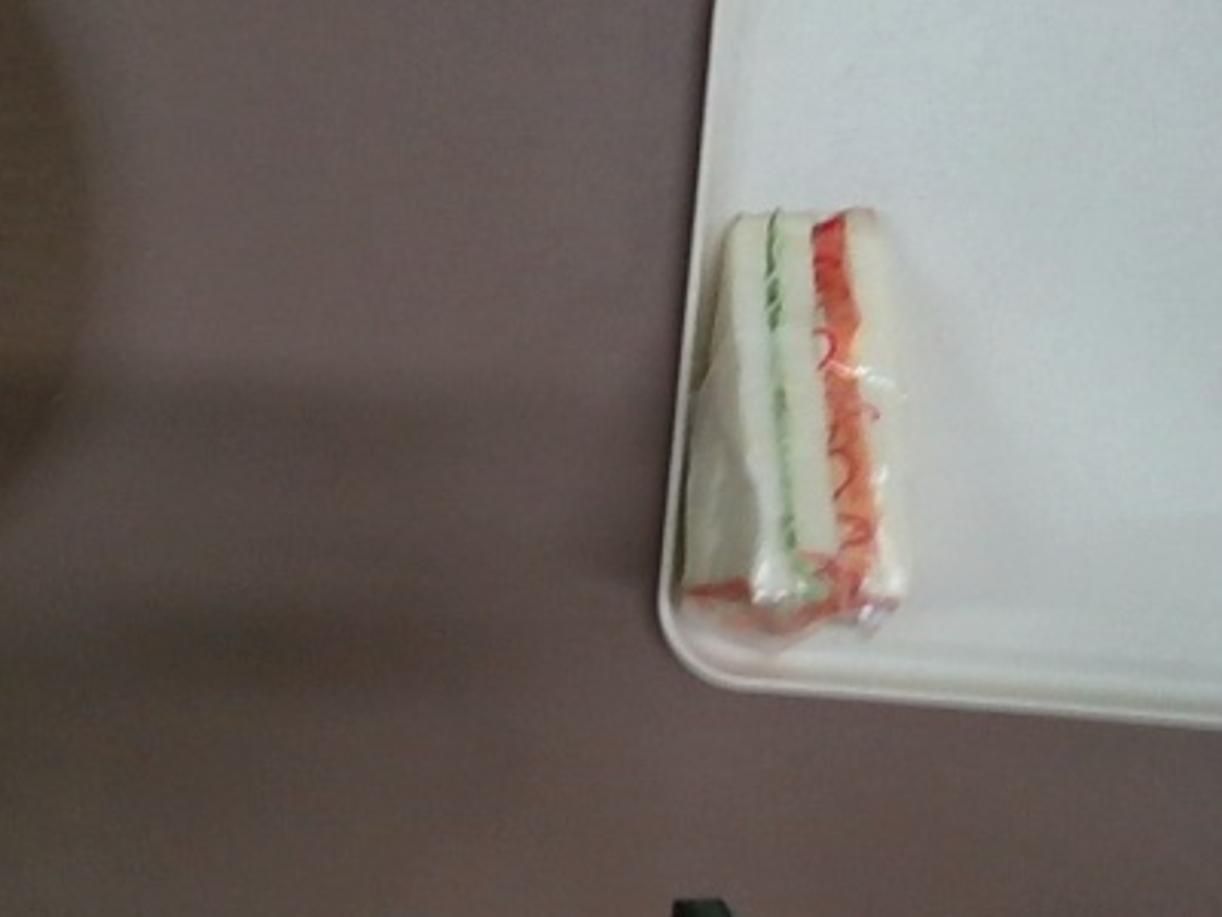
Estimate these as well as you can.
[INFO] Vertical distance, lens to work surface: 42.9 centimeters
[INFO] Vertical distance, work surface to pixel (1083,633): 0.0 centimeters
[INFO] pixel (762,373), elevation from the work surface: 2.8 centimeters
